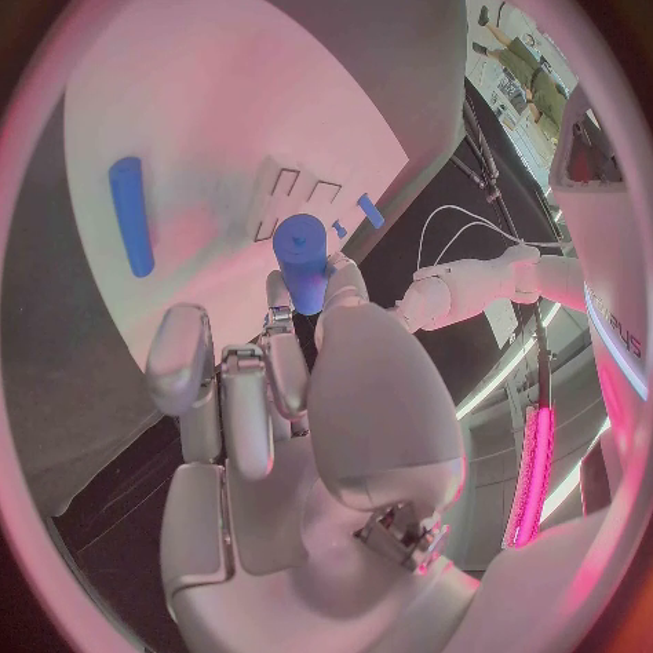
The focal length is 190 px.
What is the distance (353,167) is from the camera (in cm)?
16.7

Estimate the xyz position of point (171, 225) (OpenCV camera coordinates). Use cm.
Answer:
(-8.5, -4.5, 7.5)

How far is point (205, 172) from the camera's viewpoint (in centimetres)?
7.1

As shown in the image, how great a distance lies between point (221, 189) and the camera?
86mm

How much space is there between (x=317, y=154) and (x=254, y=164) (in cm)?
5.6

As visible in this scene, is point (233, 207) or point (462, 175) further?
point (462, 175)

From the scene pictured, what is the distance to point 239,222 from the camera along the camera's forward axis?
0.12 m

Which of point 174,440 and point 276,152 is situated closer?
point 276,152

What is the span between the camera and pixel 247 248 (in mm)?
151

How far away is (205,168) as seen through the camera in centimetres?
6.9

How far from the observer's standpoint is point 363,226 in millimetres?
382

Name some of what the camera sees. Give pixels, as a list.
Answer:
- blue cylinder (301,261)

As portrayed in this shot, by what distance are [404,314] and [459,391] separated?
1.03 meters

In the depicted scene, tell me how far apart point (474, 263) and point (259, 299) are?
0.45 metres

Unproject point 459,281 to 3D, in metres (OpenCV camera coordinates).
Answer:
(0.281, -0.075, 0.331)

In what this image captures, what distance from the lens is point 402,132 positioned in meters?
0.17

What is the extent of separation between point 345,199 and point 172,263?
194 millimetres

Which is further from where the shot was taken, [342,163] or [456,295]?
[456,295]
